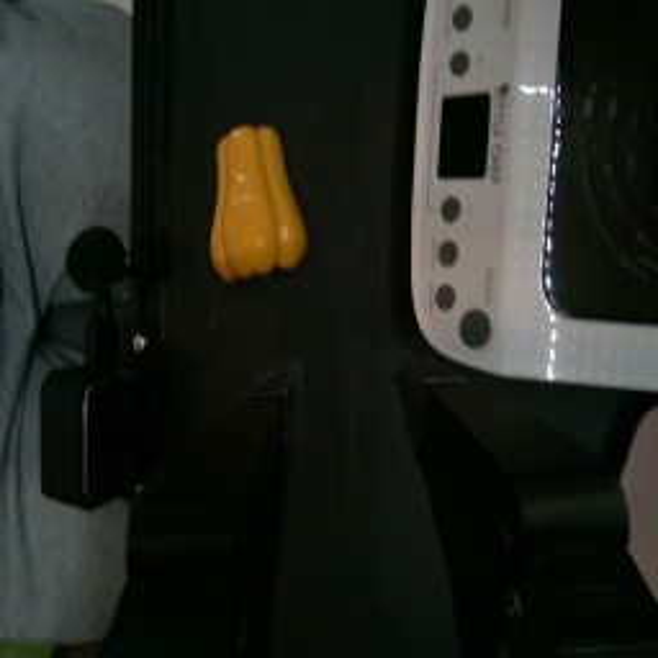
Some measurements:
> For the spot at pixel (91, 145) and the white scale @ (553, 181), which is farther from the camera?
The spot at pixel (91, 145)
> Is the spot at pixel (309, 448) set back farther from the camera than the spot at pixel (533, 317)? Answer yes or no.
Yes
> The spot at pixel (427, 78) — depth? [centimetres]
19.0 centimetres
